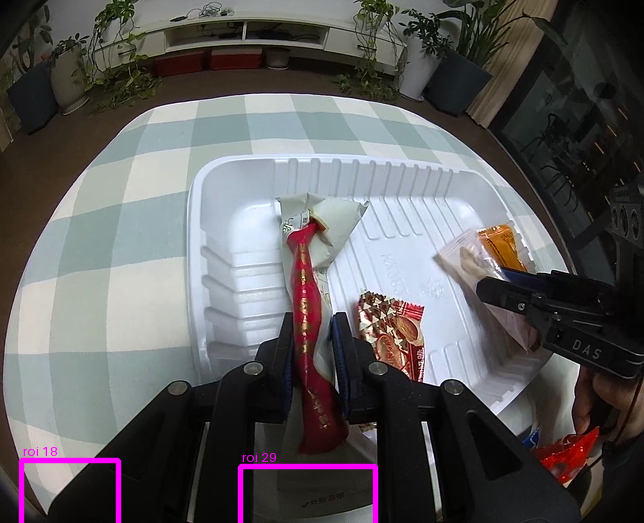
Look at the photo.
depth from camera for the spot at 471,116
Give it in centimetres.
Approximately 170.1cm.
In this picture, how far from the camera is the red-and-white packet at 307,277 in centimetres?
It's roughly 9.7cm from the lens.
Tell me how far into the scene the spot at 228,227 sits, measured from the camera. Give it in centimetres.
About 14.8cm.
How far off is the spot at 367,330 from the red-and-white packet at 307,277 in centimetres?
Around 5.0cm.
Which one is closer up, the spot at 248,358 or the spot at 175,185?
It's the spot at 248,358.
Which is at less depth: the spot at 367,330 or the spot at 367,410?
the spot at 367,410
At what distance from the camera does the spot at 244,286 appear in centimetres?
That's 13.8cm.
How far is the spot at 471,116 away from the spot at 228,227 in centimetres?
Straight line: 252.9cm.
